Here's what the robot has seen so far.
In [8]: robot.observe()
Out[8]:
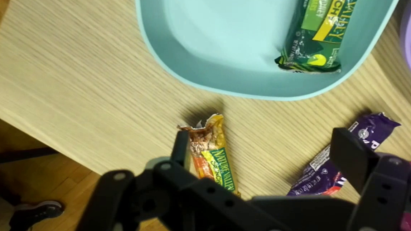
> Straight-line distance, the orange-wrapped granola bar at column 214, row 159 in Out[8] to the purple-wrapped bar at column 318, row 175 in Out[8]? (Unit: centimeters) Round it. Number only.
12
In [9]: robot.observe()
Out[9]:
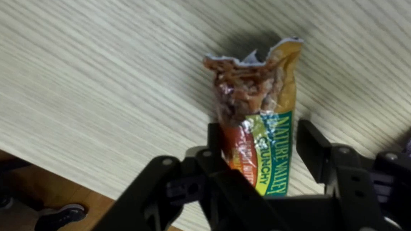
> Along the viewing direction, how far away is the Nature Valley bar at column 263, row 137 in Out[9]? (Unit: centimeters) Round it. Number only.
13
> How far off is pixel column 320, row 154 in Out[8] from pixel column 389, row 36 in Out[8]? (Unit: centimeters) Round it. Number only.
13
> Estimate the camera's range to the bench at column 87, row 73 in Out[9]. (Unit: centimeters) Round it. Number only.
16
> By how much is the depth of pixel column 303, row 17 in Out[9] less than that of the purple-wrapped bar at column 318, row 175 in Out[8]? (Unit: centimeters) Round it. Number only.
15
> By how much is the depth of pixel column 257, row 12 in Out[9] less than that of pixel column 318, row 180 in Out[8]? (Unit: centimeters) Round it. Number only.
15
